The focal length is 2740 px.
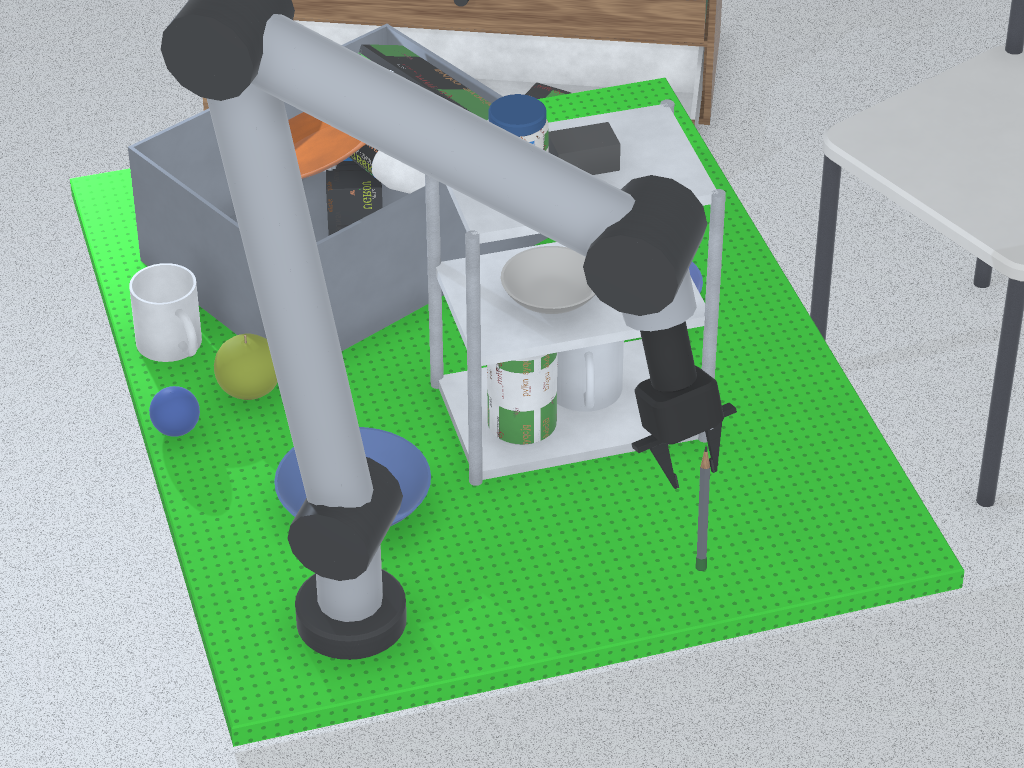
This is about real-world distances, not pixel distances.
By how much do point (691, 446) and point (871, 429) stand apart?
8.18 inches

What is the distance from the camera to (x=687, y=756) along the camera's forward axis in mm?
3745

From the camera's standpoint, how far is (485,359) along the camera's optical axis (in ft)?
9.618

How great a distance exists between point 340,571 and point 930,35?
268.3cm

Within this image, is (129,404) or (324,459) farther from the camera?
(129,404)

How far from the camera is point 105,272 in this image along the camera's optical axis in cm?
333.1

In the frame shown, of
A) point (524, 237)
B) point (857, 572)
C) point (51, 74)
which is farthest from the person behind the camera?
point (51, 74)

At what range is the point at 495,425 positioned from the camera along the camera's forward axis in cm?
305.9

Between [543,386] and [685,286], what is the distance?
568mm

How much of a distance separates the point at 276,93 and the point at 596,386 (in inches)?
30.54

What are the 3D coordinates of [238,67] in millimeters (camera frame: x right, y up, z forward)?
(-239, 277, 2392)

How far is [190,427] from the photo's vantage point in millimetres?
3079

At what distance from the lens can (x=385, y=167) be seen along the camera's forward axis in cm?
329.3

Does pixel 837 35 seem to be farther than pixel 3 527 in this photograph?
Yes

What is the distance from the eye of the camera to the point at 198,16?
2.371m

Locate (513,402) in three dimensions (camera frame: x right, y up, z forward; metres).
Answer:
(0.002, -0.020, 3.021)

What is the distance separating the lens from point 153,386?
10.388ft

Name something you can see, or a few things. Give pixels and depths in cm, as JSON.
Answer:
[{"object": "pencil", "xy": [703, 513], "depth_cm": 259.6}, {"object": "mug", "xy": [165, 312], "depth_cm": 315.3}]
